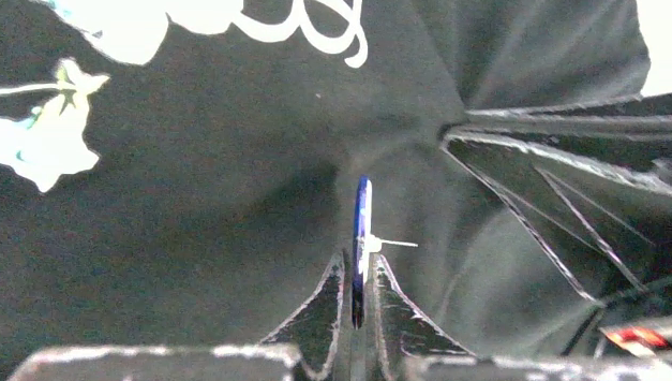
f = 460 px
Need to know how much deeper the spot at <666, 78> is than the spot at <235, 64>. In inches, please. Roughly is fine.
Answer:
7 inches
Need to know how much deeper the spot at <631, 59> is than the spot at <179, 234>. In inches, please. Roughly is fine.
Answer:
5 inches
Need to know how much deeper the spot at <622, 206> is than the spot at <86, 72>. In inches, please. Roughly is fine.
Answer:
1 inch
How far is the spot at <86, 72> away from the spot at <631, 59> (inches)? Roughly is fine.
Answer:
11 inches
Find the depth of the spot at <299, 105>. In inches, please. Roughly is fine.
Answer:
6 inches
